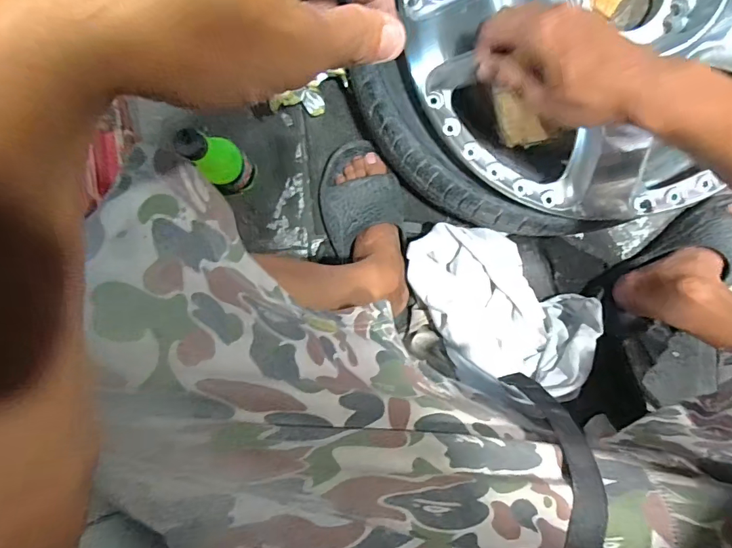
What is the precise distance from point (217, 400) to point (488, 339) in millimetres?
404

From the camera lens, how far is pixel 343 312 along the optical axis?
349 millimetres

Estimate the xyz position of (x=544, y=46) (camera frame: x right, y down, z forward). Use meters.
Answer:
(0.128, -0.163, 0.306)

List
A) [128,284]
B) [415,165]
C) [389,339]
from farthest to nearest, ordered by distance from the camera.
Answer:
[415,165]
[389,339]
[128,284]

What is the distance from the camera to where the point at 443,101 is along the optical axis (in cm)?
44.2

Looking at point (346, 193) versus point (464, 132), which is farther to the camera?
point (346, 193)

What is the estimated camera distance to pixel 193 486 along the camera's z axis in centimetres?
20.0

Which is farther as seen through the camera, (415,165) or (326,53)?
(415,165)

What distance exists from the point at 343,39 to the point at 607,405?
719 millimetres

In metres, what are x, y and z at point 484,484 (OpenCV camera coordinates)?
(0.064, 0.114, 0.231)

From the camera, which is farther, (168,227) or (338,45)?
(168,227)

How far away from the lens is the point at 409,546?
0.787 ft

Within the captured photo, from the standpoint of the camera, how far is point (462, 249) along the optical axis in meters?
0.577

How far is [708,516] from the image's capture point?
26.6 centimetres

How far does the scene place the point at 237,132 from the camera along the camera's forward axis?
2.064ft

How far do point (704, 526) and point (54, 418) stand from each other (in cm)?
35.5

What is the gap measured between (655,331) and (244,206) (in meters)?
0.655

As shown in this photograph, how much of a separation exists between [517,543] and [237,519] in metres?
0.151

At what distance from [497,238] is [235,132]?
0.414 m

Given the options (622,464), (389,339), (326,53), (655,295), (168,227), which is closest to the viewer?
(326,53)

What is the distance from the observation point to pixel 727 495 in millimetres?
271

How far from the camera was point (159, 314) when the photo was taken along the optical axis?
0.196 meters

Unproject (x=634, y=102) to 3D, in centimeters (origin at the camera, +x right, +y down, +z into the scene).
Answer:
(17.4, -11.1, 27.7)
